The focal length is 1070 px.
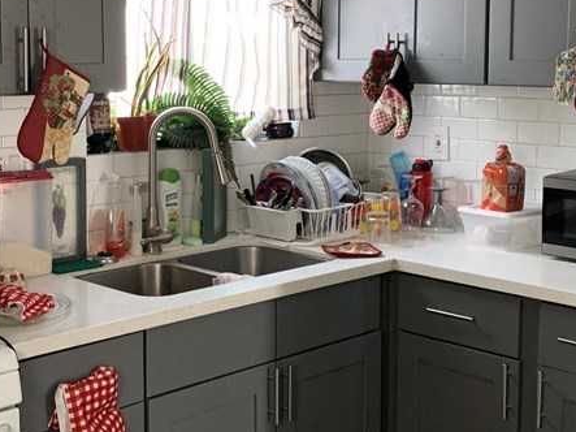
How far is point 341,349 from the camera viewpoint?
3.08 metres

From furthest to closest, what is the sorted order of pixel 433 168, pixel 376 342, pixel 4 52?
pixel 433 168 > pixel 376 342 > pixel 4 52

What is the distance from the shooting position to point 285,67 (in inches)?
146

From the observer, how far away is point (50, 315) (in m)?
2.48

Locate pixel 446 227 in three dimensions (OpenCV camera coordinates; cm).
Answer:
(53, 4, 362)

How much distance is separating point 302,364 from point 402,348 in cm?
37

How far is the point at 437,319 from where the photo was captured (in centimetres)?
309

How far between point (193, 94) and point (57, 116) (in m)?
0.78

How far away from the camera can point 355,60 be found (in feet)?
12.0

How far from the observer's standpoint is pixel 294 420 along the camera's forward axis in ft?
9.77

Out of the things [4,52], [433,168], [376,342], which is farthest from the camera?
[433,168]

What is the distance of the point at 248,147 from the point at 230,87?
8.4 inches

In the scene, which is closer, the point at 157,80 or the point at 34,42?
the point at 34,42

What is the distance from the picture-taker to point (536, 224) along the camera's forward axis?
3314 millimetres

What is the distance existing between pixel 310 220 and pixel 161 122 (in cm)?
58

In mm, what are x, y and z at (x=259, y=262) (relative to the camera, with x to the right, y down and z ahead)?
(-91, 143, 3334)

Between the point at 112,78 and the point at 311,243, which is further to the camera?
the point at 311,243

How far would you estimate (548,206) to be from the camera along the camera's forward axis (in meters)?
3.15

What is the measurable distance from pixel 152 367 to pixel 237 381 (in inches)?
11.7

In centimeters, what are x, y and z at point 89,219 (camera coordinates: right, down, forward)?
(-59, 1, 312)

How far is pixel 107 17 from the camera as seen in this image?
279cm

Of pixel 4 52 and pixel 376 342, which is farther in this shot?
pixel 376 342

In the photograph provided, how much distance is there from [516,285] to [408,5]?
108 centimetres
